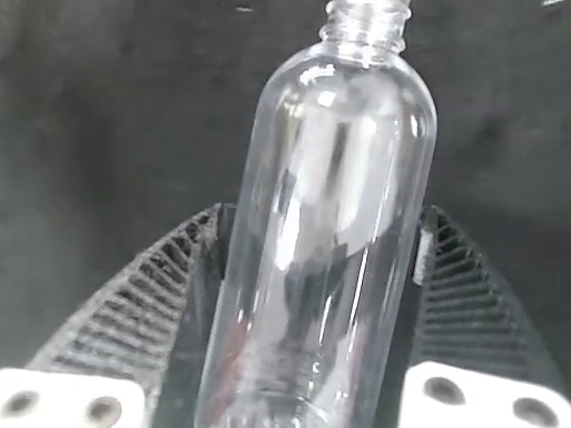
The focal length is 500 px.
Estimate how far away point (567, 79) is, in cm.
12.1
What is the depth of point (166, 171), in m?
0.149
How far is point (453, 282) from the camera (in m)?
0.100
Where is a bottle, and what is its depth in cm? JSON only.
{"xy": [340, 155], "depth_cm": 10.6}
